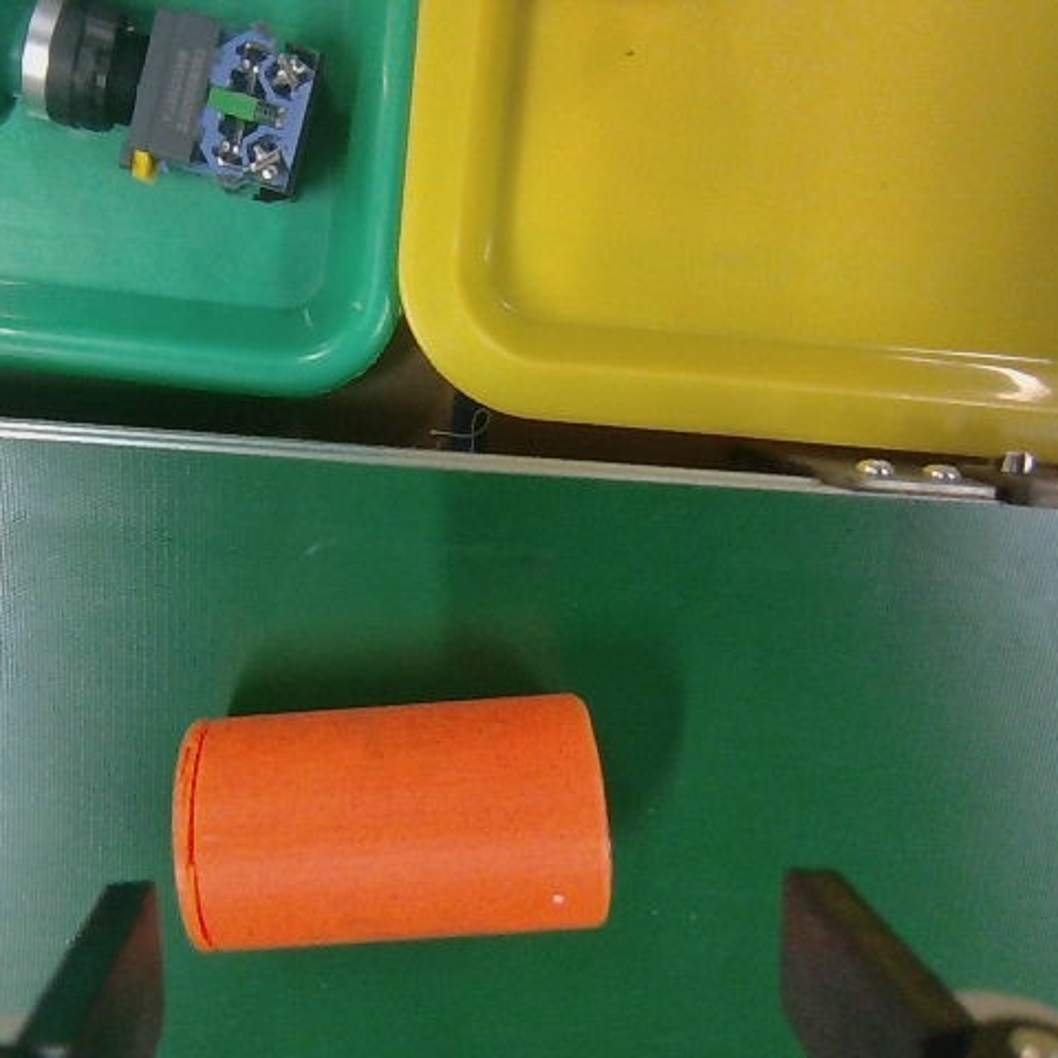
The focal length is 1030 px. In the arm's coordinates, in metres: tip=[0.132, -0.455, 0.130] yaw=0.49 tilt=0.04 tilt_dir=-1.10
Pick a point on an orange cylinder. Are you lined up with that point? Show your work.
Orange cylinder: pixel (391, 818)
Spot straight below the gripper: (452, 820)
Gap right in the picture ~ -0.011 m
Gap up in the picture ~ 0.000 m
Picture right, in the arm's axes = (cos(yaw), sin(yaw)) = (cos(0.49), sin(0.49)) = (0.882, 0.471)
Picture up, in the arm's axes = (-sin(yaw), cos(yaw)) = (-0.471, 0.882)
Move = gap right * picture right + gap up * picture up = -0.011 * (0.882, 0.471) + 0.000 * (-0.471, 0.882) = (-0.010, -0.005) m
Goal = tip + move = (0.132, -0.455) + (-0.010, -0.005) = (0.122, -0.460) m
Length of the move = sqrt((-0.010)**2 + (-0.005)**2) = 0.011 m
Lined up (within 0.02 m)? 0.011 < 0.02, so yes
